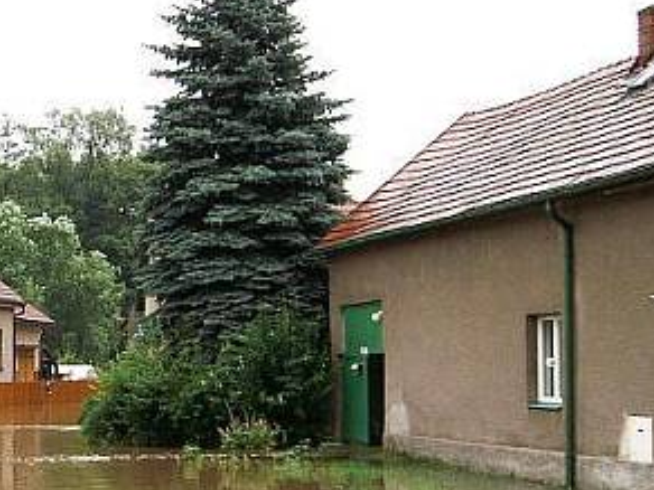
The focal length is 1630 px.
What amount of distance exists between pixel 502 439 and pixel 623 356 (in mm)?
3730

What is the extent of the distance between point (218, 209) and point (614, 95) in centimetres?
895

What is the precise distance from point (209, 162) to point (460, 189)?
7213 millimetres

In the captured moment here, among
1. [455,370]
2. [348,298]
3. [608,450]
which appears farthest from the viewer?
[348,298]

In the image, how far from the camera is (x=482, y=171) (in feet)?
87.2

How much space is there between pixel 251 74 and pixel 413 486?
12292 millimetres

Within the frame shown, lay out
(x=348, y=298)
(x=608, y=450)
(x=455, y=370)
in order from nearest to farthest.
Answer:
1. (x=608, y=450)
2. (x=455, y=370)
3. (x=348, y=298)

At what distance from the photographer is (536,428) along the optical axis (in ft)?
73.2

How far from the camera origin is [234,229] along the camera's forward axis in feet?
104

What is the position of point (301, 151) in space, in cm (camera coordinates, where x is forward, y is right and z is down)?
(3201, -51, -183)

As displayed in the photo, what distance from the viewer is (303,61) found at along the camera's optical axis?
1289 inches

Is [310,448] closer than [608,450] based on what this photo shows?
No

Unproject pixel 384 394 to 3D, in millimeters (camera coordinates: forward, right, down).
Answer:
(28628, 976, 2602)

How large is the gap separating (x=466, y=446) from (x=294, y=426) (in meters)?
6.44

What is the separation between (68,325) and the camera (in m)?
76.1

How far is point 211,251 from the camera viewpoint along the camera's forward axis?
31853 millimetres

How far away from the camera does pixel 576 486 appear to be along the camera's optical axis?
68.8 feet

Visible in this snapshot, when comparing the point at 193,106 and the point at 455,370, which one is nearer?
the point at 455,370

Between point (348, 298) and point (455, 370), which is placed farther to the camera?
point (348, 298)

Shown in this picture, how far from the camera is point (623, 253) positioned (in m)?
20.2

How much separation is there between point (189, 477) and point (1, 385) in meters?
33.8

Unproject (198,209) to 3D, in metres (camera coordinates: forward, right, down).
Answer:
(31.89, -2.50, -0.70)

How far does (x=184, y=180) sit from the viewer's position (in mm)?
32478
